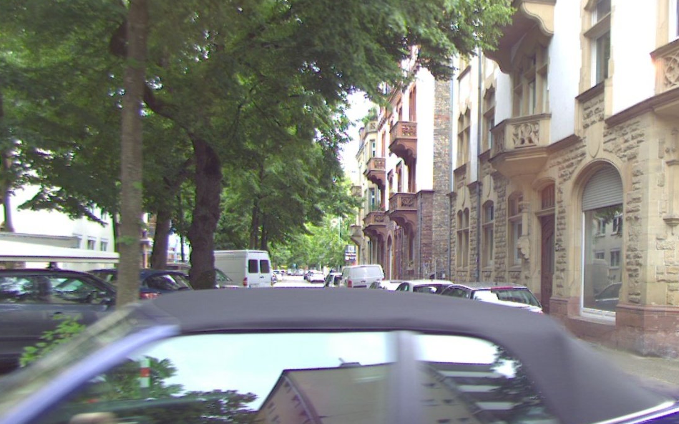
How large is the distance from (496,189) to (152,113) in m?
9.91

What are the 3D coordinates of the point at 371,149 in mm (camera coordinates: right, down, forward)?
(2784, -4876, 51294)

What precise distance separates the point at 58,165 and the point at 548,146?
1060 centimetres

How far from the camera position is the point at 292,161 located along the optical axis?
94.1 feet

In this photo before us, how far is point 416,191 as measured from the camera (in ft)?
104

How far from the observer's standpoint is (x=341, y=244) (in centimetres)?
7877

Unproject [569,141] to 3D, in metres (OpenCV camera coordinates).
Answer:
(5.36, -1.61, 13.91)

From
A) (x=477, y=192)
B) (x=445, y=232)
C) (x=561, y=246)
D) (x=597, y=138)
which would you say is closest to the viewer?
(x=597, y=138)

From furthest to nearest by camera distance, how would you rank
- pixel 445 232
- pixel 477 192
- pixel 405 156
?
1. pixel 405 156
2. pixel 445 232
3. pixel 477 192

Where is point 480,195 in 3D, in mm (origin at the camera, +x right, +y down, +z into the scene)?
(4812, -576, 20583)

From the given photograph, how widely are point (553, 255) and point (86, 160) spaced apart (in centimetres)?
1043

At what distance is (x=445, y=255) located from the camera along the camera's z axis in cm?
2491

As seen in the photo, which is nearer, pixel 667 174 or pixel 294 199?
pixel 667 174

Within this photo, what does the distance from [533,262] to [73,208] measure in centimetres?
1103

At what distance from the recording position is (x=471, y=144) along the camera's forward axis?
22010 millimetres

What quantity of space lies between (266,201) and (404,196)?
31.0 ft

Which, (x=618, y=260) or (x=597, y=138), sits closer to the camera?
(x=618, y=260)

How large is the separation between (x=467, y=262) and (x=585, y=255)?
8.10 metres

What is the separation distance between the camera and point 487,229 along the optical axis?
20770 mm

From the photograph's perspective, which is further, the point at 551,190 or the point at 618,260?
the point at 551,190

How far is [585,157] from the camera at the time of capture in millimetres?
13133

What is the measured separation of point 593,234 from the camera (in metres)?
13.8

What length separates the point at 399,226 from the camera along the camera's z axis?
36.1 meters
